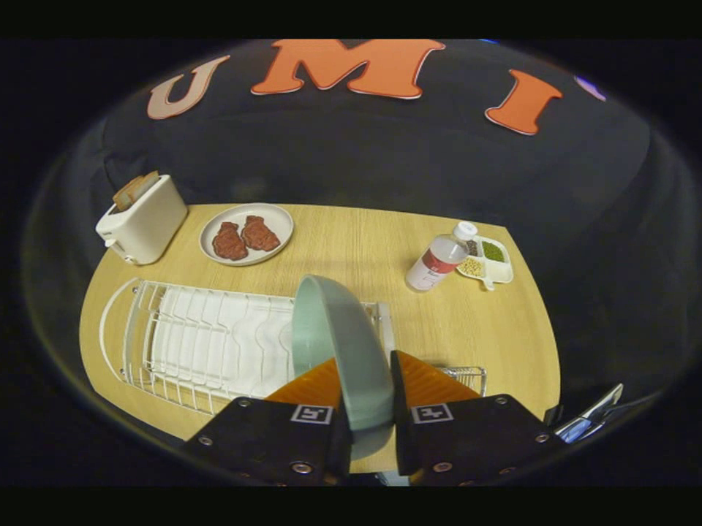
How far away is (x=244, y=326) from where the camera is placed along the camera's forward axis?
1.113ft

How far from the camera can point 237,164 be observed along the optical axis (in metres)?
0.45

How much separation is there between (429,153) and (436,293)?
324mm

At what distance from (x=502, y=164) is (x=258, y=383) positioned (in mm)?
673

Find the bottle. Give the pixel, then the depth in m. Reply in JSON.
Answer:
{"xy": [435, 265], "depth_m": 0.334}

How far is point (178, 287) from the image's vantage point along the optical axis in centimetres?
36.0

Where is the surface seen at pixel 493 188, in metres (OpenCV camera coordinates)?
(0.340, -0.214, 0.482)

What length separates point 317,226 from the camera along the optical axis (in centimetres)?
49.3

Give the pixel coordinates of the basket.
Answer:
(469, 376)

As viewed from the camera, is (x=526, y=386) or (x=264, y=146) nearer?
(x=526, y=386)

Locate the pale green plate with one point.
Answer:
(337, 342)

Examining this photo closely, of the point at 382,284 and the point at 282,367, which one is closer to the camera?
the point at 282,367

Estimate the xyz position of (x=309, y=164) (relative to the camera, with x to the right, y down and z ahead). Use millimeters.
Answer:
(-89, -238, 459)

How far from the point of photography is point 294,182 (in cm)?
49.9

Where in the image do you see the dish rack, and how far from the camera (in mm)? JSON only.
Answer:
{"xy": [212, 342], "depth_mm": 314}

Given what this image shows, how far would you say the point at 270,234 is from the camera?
0.45 metres

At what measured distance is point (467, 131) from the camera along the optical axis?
0.37 metres

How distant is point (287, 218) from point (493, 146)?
0.47 m

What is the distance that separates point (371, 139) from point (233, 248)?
355mm

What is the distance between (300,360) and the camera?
0.735ft
